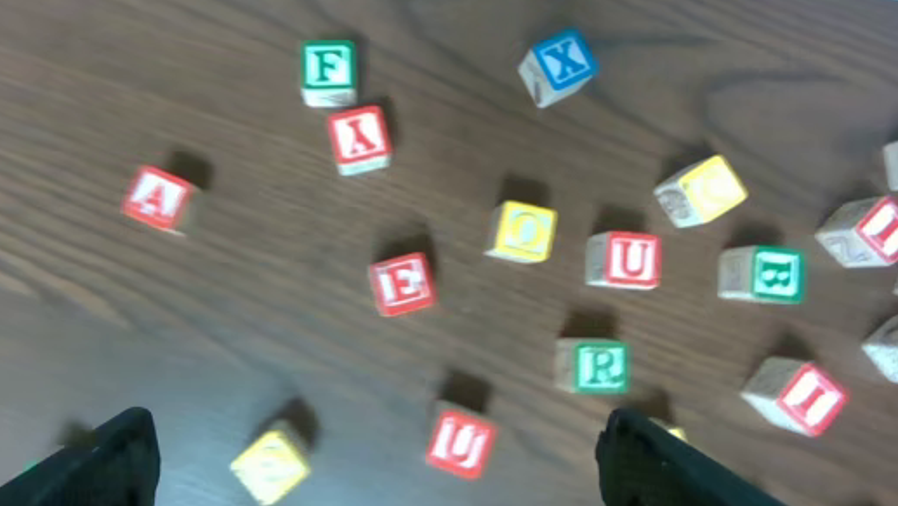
offset to the yellow cube located at (271, 468), gripper frame: left 5.5 centimeters, down 17.3 centimeters, forward 15.0 centimeters
offset to the green cube located at (329, 59), gripper frame: left 2.6 centimeters, up 2.3 centimeters, forward 27.0 centimeters
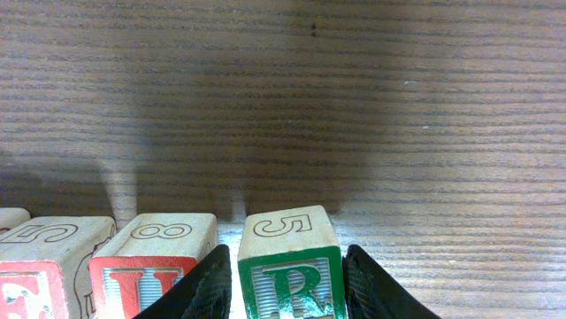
offset to the pale-sided cube located at (289, 256), gripper frame: right 0.2 centimeters, up 1.1 centimeters, back 0.8 centimeters
